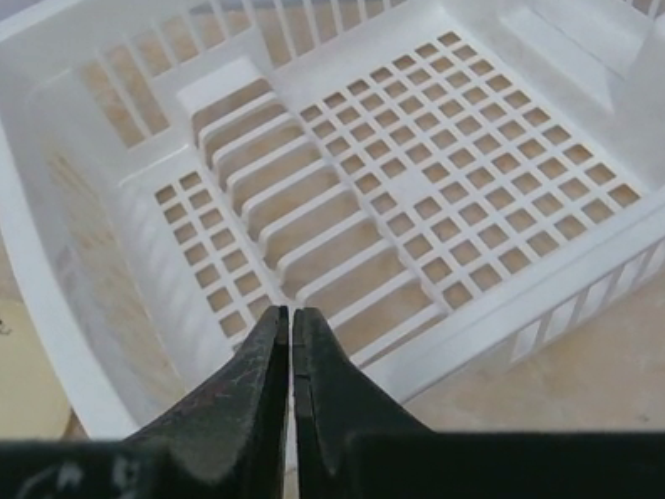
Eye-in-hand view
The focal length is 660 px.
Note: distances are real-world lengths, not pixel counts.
Q: Measure how far point 591,365 and point 187,158 are from each other.
A: The distance is about 29.5 cm.
Q: How far into the scene is point 177,368, counting from the camera?
A: About 36.6 cm.
Q: For my depth test, please say which of point 93,318 and point 591,365 is the farther object.
A: Point 591,365 is deeper.
Q: Point 187,158 — depth?
A: Estimated at 46.7 cm.
Q: Roughly how far is point 489,180 from point 93,318 in the actual scene?
A: ~26.2 cm
Q: What is the Euclidean distance between point 177,368 and point 188,214?
A: It's about 11.9 cm.
Q: Tell me the distance from the viewpoint to point 188,214.
A: Its depth is about 44.3 cm.
Q: Range to point 489,180?
A: Maybe 42.4 cm.
